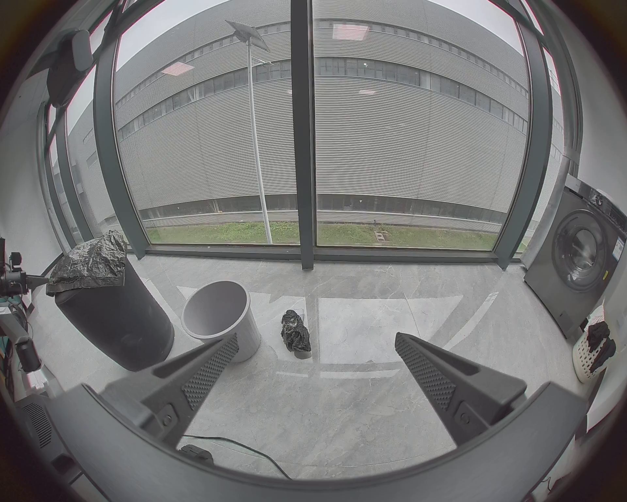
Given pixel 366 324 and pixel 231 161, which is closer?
pixel 366 324

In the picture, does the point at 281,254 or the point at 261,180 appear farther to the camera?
the point at 281,254

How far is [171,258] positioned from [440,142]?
1.832 m

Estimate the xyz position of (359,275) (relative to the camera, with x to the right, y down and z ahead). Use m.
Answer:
(0.244, 0.127, 0.877)

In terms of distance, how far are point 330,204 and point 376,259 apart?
41.0cm

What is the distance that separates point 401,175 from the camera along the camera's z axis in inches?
29.30

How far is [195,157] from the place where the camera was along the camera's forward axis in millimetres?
755

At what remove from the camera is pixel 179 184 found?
2.781 feet

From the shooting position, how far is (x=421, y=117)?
56.2 cm

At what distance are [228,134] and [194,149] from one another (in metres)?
0.238

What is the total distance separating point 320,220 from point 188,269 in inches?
35.09

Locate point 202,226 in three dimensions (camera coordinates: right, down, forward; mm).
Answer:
(-748, -169, 1015)

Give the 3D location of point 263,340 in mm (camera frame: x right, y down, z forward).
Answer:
(-195, 344, 602)

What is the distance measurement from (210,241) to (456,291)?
61.15 inches

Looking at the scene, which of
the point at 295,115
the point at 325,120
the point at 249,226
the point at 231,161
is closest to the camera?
the point at 295,115

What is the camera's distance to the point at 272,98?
59.5 centimetres

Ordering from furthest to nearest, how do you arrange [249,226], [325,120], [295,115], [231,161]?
[249,226] → [231,161] → [325,120] → [295,115]

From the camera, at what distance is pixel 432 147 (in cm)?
63.5

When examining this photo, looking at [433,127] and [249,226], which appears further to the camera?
[249,226]

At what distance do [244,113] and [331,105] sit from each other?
41.3 cm

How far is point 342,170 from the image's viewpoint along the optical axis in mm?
764

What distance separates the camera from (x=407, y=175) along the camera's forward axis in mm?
737

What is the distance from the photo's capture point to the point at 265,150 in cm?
73.8
